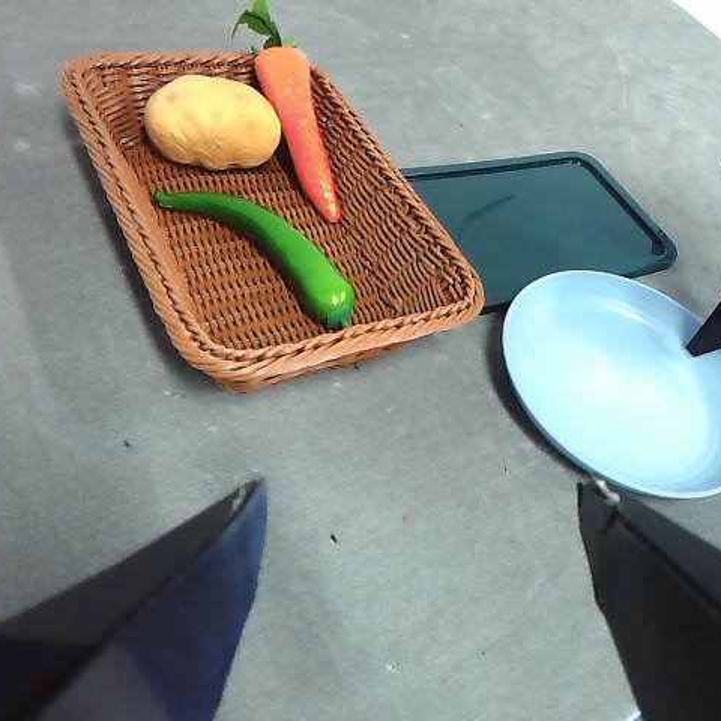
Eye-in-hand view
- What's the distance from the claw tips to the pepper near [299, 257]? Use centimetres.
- 34 cm
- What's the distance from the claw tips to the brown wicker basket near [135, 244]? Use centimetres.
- 32 cm
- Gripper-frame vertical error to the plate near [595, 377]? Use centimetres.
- 12 cm down
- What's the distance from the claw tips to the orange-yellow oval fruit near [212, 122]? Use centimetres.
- 42 cm
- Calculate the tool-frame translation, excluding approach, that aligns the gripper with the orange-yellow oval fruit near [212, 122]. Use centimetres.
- 15 cm to the left / 6 cm up
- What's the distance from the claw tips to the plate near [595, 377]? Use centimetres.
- 40 cm
